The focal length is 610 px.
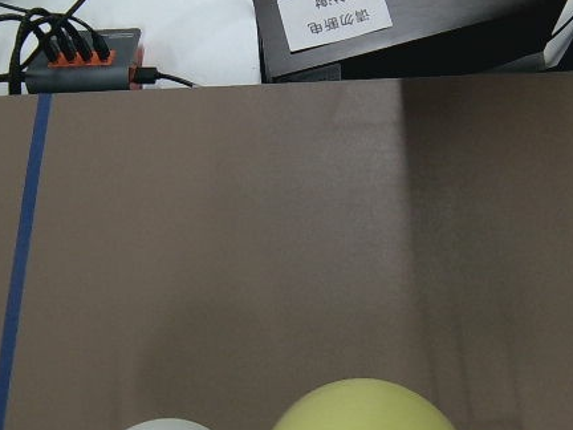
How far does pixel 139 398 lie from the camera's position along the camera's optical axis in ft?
1.217

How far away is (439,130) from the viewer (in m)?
0.398

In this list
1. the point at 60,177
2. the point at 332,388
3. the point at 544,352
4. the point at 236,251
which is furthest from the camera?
the point at 60,177

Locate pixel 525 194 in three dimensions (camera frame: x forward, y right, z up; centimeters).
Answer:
(37.8, 14.8, 1.3)

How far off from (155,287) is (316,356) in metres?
0.112

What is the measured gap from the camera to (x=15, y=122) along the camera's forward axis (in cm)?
44.3

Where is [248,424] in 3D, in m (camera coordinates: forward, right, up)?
(0.357, -0.022, -0.124)

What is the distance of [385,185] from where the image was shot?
39.2 cm

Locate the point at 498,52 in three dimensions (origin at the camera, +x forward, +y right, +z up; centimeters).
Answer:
(49.7, 17.0, 13.1)

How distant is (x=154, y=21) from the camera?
577 millimetres

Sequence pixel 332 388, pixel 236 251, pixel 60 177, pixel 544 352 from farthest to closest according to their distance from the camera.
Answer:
pixel 60 177 → pixel 236 251 → pixel 544 352 → pixel 332 388

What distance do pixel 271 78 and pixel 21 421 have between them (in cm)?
29.1

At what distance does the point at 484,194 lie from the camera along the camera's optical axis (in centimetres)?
38.1

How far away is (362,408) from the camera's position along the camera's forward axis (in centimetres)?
16.1

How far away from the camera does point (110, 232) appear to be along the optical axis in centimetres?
40.7

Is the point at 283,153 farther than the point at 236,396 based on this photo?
Yes

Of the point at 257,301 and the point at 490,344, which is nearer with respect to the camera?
the point at 490,344

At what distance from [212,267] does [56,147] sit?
0.472 feet

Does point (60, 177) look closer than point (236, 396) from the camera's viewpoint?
No

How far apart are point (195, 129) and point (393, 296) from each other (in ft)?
0.572

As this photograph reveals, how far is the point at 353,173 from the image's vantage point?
1.303 ft

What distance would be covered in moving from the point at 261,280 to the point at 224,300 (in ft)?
0.086

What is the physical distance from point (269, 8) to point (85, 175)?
0.192m
